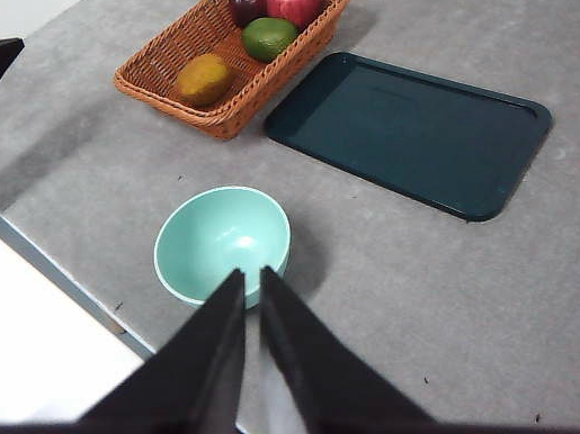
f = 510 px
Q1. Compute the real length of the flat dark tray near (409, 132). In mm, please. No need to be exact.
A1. 270

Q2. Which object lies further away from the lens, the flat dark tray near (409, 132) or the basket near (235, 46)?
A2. basket

